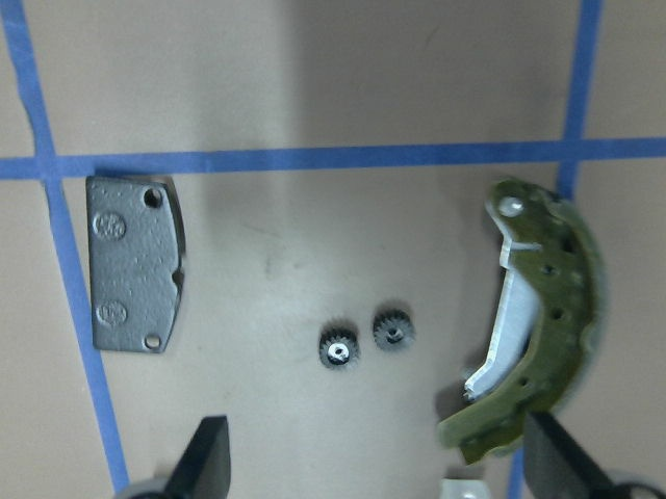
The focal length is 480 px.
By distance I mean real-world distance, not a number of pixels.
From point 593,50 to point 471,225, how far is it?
0.306 ft

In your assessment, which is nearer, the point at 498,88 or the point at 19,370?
the point at 498,88

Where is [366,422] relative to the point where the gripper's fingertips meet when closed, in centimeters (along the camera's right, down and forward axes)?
(0.6, 4.2, 12.0)

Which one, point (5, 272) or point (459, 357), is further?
point (459, 357)

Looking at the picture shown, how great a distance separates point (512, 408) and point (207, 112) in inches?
8.48

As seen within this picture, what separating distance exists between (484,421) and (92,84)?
9.97 inches

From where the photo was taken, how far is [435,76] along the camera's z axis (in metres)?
0.214

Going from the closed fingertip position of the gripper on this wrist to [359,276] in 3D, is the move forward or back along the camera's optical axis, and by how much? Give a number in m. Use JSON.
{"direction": "forward", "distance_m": 0.087}

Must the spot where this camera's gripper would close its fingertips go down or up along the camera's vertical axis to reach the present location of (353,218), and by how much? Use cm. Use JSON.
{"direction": "up", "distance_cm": 7.3}

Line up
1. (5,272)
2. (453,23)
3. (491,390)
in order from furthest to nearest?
1. (491,390)
2. (5,272)
3. (453,23)

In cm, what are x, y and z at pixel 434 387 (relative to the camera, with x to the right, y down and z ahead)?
(5.6, 7.7, 27.5)

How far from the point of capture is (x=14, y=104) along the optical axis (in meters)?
0.207

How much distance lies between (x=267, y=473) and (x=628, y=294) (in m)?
0.229

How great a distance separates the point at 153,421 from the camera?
0.270 m

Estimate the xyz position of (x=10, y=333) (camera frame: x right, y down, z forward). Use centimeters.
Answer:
(-16.5, 4.2, 24.4)

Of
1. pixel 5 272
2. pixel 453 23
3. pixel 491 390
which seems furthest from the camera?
pixel 491 390

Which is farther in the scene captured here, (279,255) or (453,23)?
(279,255)

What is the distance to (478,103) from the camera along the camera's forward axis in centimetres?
21.9

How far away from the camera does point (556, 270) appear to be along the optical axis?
0.760 feet

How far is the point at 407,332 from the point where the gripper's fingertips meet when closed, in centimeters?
9.9

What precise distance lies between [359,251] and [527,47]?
0.390 ft

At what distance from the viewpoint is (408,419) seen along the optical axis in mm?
282

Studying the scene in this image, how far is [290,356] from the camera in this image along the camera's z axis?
10.29 inches

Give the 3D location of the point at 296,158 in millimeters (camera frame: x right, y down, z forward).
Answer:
(-18, -43, 224)

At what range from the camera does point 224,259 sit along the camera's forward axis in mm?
239

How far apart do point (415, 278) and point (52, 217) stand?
0.583 feet

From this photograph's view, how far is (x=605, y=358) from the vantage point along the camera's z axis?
0.276 m
